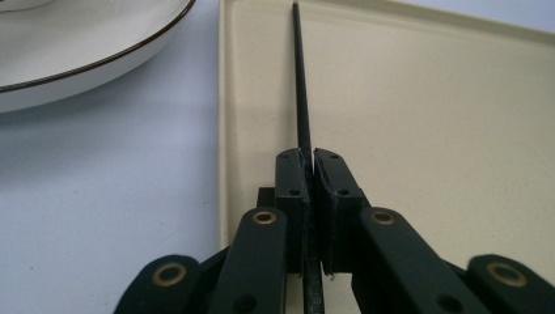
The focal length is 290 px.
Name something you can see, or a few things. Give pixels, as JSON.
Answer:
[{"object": "chopstick", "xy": [299, 85]}]

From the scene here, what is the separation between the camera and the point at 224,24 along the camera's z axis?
16.1 centimetres

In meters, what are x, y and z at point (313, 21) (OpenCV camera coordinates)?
(0.025, -0.094, 0.196)

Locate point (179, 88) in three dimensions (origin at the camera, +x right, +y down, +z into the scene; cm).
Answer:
(-4.7, -3.3, 13.6)

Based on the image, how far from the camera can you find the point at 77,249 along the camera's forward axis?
3.46 inches

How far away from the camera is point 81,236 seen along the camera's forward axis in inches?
3.55

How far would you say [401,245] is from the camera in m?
0.060

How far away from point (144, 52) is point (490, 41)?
28.5cm

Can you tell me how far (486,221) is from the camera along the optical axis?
0.428 ft

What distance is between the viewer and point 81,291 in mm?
82

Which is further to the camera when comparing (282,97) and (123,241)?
(282,97)

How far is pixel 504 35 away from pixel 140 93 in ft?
1.011

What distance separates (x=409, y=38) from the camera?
216 millimetres

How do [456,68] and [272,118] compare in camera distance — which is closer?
[272,118]

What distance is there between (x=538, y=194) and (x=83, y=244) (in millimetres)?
210

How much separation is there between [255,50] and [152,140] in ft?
0.267

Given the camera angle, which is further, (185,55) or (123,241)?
(185,55)

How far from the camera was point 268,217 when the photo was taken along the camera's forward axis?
0.235 ft
